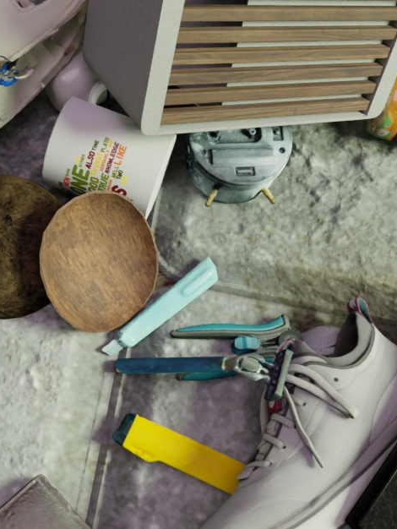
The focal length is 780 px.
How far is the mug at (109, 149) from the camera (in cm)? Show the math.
Edge pixels: (49, 136), (163, 179)
Physical size parallel to the image plane ≈ 10.0 cm
Size in pixels = √((163 − 49)² + (179 − 136)²) = 122 px
Depth = focal length × physical size ÷ size in pixels = 780 × 10.0 ÷ 122 = 63.9 cm
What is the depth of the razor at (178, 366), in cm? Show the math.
Edge pixels: (116, 369), (292, 357)
Physical size parallel to the image plane ≈ 13.4 cm
Size in pixels = √((292 − 116)² + (369 − 357)²) = 176 px
Depth = focal length × physical size ÷ size in pixels = 780 × 13.4 ÷ 176 = 59.4 cm
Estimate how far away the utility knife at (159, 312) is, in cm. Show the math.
Edge pixels: (104, 354), (215, 266)
Physical size parallel to the image plane ≈ 11.6 cm
Size in pixels = √((215 − 104)² + (354 − 266)²) = 142 px
Depth = focal length × physical size ÷ size in pixels = 780 × 11.6 ÷ 142 = 63.7 cm
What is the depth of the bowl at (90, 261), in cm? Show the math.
Edge pixels: (97, 190), (97, 332)
Physical size parallel to the image plane ≈ 11.3 cm
Size in pixels = 332 − 190 = 142 px
Depth = focal length × physical size ÷ size in pixels = 780 × 11.3 ÷ 142 = 62.1 cm
